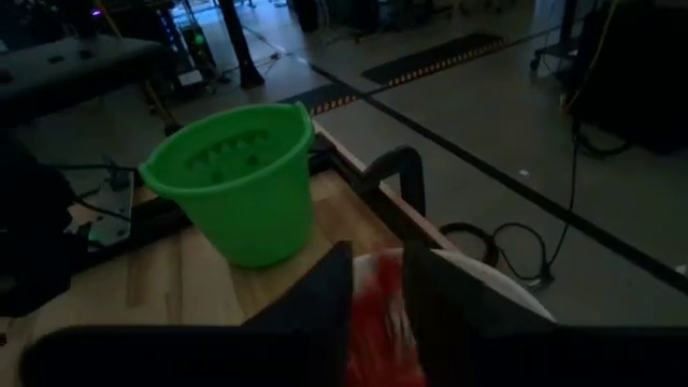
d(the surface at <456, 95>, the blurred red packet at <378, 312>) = 2568 millimeters
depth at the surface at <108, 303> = 380 millimeters
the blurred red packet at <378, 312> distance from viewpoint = 211 millimeters
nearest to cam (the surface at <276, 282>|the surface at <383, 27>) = The surface at <276, 282>
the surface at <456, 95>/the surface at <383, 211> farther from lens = The surface at <456, 95>
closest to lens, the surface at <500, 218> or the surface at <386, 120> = The surface at <500, 218>
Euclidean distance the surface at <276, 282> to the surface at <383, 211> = 145 millimeters
